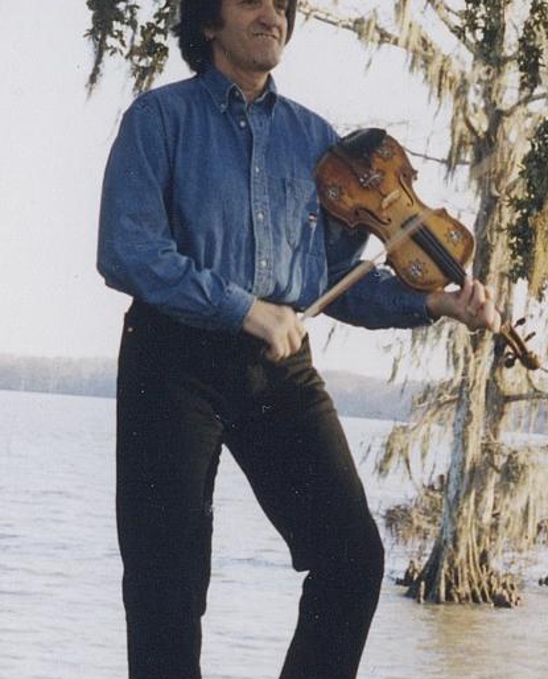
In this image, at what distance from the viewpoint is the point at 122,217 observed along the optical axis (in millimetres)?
3558

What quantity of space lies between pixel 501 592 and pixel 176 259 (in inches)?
669

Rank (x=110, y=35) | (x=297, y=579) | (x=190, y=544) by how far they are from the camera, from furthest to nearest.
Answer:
1. (x=297, y=579)
2. (x=110, y=35)
3. (x=190, y=544)

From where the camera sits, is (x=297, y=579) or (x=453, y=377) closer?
(x=453, y=377)

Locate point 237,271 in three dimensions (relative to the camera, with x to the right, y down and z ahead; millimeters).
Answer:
(-77, -141, 3695)

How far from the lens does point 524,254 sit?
9.76 metres

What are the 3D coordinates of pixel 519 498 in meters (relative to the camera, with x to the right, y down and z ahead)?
(2.75, 1.78, 20.07)

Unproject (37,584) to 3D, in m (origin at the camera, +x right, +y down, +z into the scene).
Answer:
(-2.79, 2.89, 21.20)

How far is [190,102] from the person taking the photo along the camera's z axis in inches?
147

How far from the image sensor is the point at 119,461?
3658 millimetres

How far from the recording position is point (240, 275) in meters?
3.70

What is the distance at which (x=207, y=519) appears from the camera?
374 centimetres

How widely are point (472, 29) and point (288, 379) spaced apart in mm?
4717

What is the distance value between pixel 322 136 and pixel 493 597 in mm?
16465

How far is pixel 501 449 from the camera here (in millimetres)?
19894

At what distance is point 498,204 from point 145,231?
52.3 feet

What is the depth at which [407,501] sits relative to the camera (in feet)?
73.6

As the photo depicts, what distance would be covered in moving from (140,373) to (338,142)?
0.69 m

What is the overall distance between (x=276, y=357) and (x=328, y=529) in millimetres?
444

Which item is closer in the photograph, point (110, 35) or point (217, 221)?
point (217, 221)

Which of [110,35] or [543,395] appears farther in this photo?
[543,395]

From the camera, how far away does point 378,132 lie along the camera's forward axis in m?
3.82

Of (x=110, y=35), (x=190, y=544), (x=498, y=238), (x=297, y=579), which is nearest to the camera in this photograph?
(x=190, y=544)
